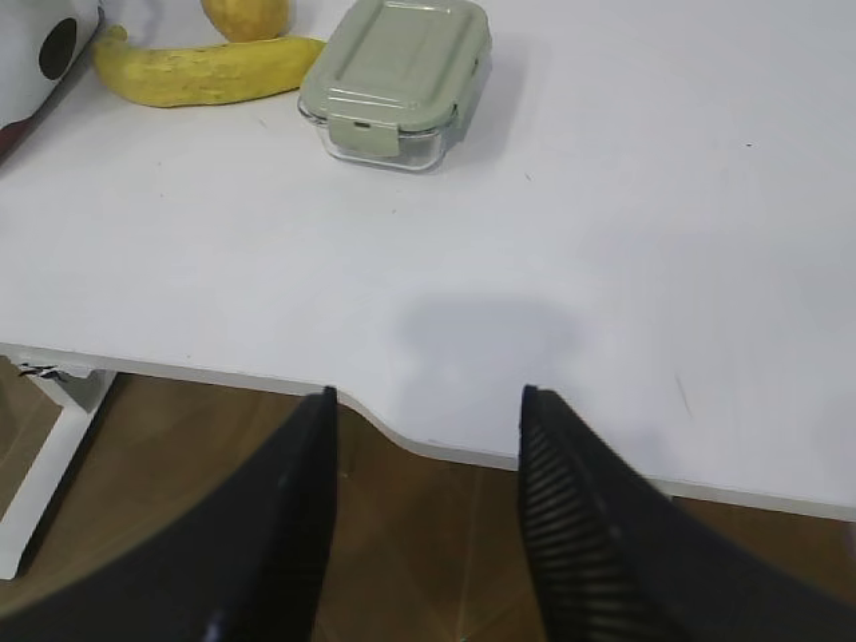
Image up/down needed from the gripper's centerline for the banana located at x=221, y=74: up
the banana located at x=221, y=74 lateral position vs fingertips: 141 millimeters to the left
